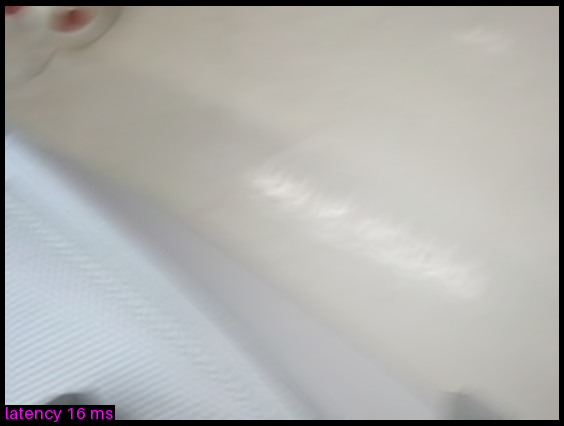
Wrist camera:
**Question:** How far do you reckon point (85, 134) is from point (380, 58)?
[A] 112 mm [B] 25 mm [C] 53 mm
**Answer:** [A] 112 mm

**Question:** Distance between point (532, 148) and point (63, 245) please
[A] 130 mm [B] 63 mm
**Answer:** [A] 130 mm

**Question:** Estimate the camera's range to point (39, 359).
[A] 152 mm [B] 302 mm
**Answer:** [A] 152 mm

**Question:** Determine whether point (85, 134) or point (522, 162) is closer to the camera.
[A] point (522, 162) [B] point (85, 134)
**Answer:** [A] point (522, 162)

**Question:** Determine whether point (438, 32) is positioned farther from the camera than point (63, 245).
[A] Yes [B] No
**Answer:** [A] Yes

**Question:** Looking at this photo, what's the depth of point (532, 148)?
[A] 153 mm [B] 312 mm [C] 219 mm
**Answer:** [C] 219 mm

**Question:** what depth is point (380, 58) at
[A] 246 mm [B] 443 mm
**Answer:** [A] 246 mm

